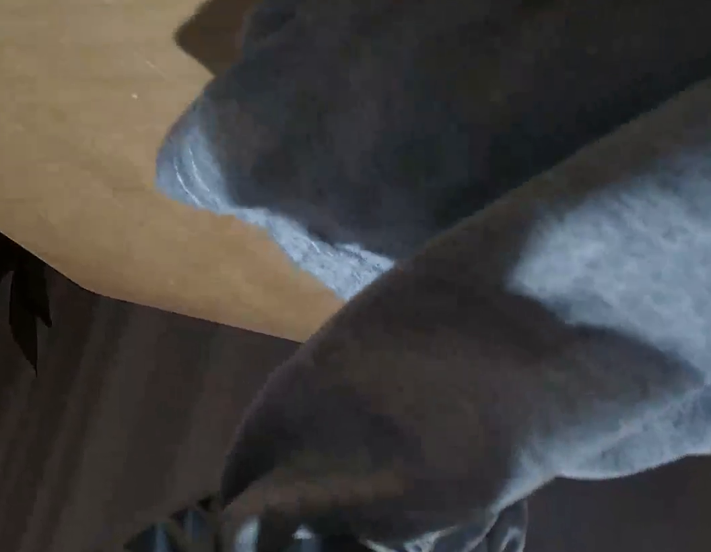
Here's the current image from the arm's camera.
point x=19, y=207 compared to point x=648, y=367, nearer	point x=648, y=367
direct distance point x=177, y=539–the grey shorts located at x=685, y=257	8.8cm
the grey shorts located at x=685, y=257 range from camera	10.1cm
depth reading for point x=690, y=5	10.6cm
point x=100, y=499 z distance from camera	96.5cm
